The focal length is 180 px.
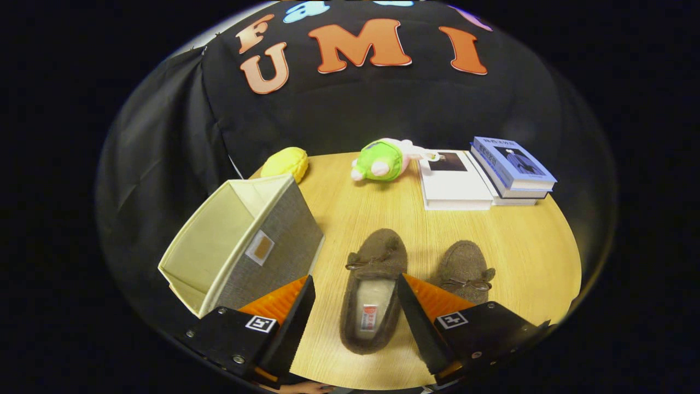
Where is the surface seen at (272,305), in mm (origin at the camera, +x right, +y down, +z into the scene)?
(-52, 72, 86)

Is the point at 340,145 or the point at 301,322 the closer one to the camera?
the point at 301,322

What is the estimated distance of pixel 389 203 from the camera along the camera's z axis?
0.413 metres

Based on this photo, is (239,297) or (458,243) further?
(458,243)

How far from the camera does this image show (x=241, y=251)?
160 millimetres

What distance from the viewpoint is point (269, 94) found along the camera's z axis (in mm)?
601

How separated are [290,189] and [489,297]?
370 mm

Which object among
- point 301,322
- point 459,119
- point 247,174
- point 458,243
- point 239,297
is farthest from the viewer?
point 247,174

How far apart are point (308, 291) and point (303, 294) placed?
0.012 m

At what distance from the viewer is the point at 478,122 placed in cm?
50.4

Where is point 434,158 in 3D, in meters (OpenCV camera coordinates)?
(0.175, -0.115, 0.358)

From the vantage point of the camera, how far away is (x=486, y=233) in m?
0.287

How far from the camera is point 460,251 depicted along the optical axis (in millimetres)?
219

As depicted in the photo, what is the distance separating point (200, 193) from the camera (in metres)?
0.671

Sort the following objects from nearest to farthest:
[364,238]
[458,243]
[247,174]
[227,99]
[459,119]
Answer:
[458,243] → [364,238] → [459,119] → [227,99] → [247,174]

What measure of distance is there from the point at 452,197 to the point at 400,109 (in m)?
0.452

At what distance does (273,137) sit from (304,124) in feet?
0.644

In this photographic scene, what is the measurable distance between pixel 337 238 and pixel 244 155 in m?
0.879

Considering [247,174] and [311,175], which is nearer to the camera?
[311,175]

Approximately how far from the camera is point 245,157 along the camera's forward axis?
34.22 inches

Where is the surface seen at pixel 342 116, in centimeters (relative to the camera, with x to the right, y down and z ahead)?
(-5.2, -40.3, 63.6)

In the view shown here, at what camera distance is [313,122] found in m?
0.678

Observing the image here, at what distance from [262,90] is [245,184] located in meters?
0.679
